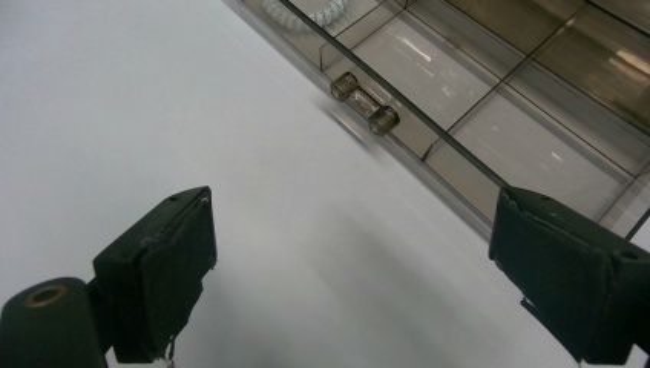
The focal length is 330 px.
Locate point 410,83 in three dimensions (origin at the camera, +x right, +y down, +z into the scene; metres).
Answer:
(0.046, -0.054, 0.178)

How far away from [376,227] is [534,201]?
3.03 inches

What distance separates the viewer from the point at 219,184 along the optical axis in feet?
0.517

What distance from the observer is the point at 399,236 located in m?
0.148

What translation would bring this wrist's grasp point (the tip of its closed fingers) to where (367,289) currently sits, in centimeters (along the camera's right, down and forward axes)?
(0.9, 3.8, 2.8)

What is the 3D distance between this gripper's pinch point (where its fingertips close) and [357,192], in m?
0.044

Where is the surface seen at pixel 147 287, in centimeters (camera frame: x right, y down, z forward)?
(-3.3, 1.9, 6.2)

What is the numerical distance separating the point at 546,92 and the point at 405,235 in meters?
0.111

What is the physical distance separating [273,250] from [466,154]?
89 millimetres

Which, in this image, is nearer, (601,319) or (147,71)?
(601,319)

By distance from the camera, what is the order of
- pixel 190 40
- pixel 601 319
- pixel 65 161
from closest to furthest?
pixel 601 319 → pixel 65 161 → pixel 190 40

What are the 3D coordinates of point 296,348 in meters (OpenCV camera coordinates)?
(-0.011, 0.066, 0.132)

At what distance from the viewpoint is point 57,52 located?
0.611 ft

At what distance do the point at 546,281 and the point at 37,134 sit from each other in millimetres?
221

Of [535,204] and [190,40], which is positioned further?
[190,40]

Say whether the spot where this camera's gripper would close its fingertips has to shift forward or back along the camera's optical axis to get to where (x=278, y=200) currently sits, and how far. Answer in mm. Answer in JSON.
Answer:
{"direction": "forward", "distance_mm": 42}

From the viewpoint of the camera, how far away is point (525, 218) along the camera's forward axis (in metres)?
0.078

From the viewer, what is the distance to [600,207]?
0.153 metres

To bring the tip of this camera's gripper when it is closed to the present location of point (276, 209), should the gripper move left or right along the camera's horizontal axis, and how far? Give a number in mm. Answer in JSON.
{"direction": "left", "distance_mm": 31}

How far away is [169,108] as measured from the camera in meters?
0.173

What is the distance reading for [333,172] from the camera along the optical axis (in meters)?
0.160

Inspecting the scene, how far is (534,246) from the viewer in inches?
2.97

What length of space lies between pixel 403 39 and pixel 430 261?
0.124 meters

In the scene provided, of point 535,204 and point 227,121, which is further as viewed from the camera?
point 227,121

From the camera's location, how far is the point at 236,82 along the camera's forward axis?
0.179 m

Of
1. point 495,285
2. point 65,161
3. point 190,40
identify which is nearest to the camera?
point 495,285

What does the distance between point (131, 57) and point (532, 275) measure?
0.211 meters
